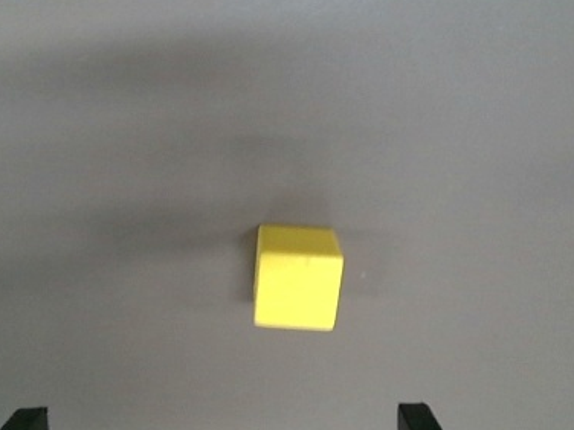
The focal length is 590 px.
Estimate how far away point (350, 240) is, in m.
0.399
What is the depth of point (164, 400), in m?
0.437
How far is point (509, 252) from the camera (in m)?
0.404
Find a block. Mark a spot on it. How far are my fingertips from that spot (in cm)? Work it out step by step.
Where the fingertips would meet: pixel (224, 415), depth ≈ 16.4 cm
Block: pixel (298, 258), depth ≈ 35.0 cm
Forward = object depth − fingertip depth = 35.0 − 16.4 = 18.6 cm
Right of the fingertips ≈ 3.2 cm
Down from the fingertips ≈ -2.6 cm
Straight-line distance = √(forward² + right² + down²) = √(18.6² + 3.2² + (-2.6)²) = 19.1 cm
